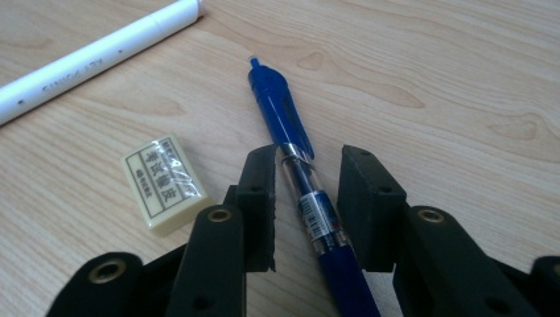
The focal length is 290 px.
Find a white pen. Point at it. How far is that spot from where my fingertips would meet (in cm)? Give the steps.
Where the fingertips would meet: at (302, 175), depth ≈ 11.2 cm
White pen: at (45, 82), depth ≈ 12.8 cm
Ahead = object depth - fingertip depth = 12.8 - 11.2 = 1.6 cm
Right of the fingertips ≈ -11.4 cm
Down from the fingertips ≈ -4.1 cm
Straight-line distance = √(ahead² + right² + down²) = √(1.6² + (-11.4)² + (-4.1)²) = 12.2 cm
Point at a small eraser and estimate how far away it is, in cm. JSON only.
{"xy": [172, 196], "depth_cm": 9.9}
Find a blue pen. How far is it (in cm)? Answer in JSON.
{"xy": [341, 268], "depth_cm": 8.8}
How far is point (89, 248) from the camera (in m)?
0.102
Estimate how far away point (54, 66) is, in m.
0.130
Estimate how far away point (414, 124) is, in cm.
12.8
